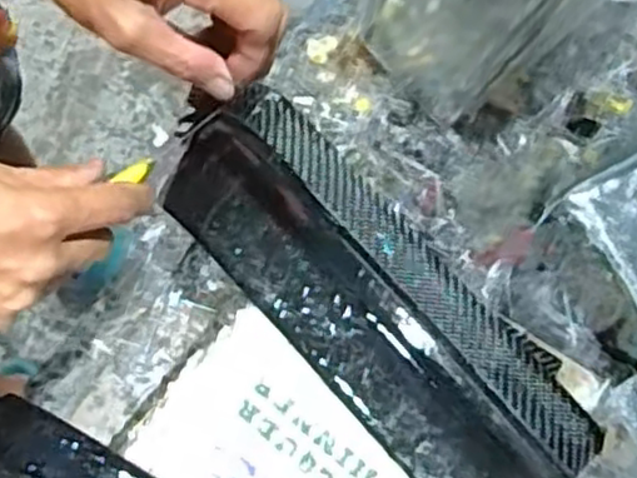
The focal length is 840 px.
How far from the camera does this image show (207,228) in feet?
1.473

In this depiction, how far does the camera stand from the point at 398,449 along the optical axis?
433mm

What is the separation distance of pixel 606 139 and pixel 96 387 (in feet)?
1.310

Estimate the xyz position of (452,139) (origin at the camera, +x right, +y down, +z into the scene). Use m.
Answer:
(0.096, -0.072, 0.615)

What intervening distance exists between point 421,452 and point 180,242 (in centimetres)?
22.6

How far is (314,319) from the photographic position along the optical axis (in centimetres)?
43.9

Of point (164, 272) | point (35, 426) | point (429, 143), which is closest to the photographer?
point (35, 426)

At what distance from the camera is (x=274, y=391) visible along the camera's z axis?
44.2 centimetres

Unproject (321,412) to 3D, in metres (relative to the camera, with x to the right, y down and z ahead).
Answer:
(0.001, 0.091, 0.440)

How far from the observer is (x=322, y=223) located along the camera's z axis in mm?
396

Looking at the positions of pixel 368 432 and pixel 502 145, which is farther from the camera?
pixel 502 145

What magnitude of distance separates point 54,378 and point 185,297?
3.94 inches

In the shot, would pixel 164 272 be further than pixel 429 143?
No

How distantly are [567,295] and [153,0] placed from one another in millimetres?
369

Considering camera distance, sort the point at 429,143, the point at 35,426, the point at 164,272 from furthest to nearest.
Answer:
the point at 429,143, the point at 164,272, the point at 35,426

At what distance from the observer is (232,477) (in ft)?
1.401

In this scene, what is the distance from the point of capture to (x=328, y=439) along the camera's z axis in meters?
0.436

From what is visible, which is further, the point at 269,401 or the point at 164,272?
the point at 164,272

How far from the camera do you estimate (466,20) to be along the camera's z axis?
0.611m

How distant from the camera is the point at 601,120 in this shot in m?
0.630

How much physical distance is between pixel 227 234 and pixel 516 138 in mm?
269

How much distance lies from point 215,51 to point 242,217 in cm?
9.7

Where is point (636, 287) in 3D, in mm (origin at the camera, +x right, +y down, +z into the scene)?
(189, 29, 519)
